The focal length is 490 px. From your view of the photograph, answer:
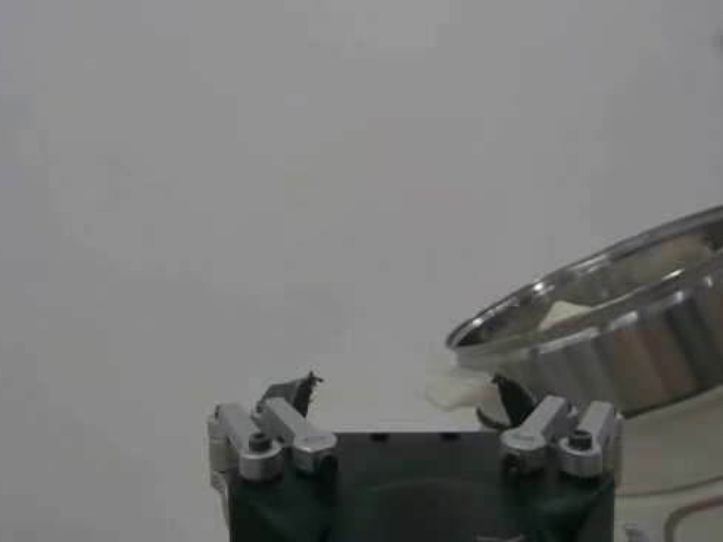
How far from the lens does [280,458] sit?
152 millimetres

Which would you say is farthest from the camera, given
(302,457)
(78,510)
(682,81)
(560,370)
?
(682,81)

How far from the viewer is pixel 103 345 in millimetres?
634

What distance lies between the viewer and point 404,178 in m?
0.726

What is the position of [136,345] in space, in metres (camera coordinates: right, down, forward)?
(-0.293, 0.097, 0.641)

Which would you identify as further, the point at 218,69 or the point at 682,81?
the point at 682,81

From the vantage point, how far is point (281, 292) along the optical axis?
0.677 meters

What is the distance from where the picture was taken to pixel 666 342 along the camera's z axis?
28.5cm

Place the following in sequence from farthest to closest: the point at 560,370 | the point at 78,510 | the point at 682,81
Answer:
the point at 682,81 → the point at 78,510 → the point at 560,370

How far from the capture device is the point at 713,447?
0.902 feet

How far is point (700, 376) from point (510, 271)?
18.23 inches

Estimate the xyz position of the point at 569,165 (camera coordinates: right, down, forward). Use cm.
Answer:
(33.6, -17.0, 77.3)

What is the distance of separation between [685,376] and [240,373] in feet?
1.719

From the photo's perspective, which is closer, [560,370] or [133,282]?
[560,370]

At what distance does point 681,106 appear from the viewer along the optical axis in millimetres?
821

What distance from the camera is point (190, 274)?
65.9cm

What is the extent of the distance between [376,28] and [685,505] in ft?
2.332

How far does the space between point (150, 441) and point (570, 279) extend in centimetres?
55.4

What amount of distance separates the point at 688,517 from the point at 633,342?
107mm

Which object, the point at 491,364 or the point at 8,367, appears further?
the point at 8,367

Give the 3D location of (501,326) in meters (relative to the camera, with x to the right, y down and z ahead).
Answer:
(0.148, 0.058, 0.507)

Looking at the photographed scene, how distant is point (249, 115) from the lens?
69.3 cm

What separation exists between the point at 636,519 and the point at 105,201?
0.669m
